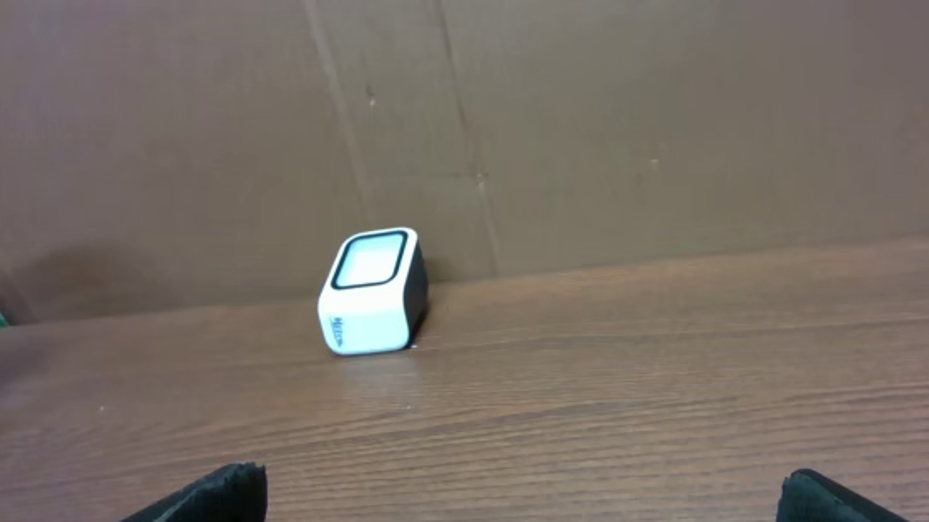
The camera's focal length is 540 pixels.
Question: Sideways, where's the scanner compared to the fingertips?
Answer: 0.147 meters left.

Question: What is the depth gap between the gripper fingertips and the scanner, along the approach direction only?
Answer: About 0.400 meters.

